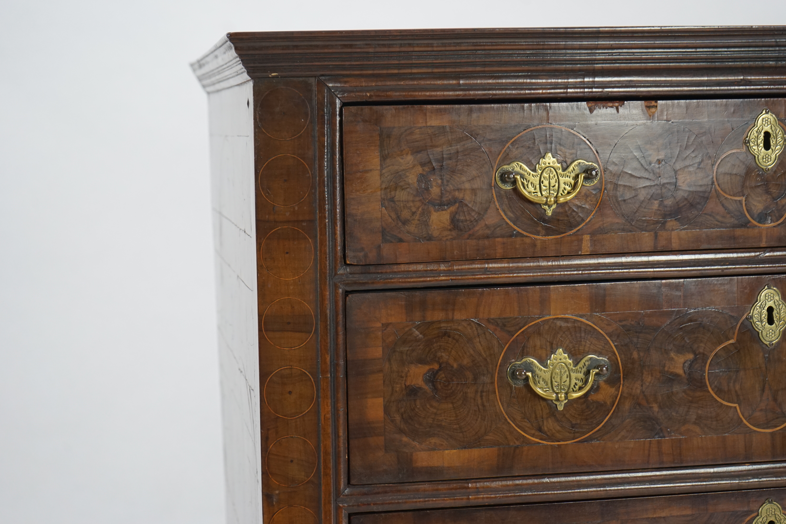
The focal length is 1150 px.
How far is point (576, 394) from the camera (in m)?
1.078
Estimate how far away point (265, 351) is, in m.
1.035
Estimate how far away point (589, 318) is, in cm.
107.8
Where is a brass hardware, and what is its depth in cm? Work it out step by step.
Location: (559, 375)
Endpoints: (508, 377), (608, 373)
Size in pixels = sqrt((608 - 508)^2 + (377 - 373)^2) = 100 px
True size ≈ 9.4 cm
Distance from the camera = focal length * true size / size in pixels = 1150 * 9.4 / 100 = 108.1 cm
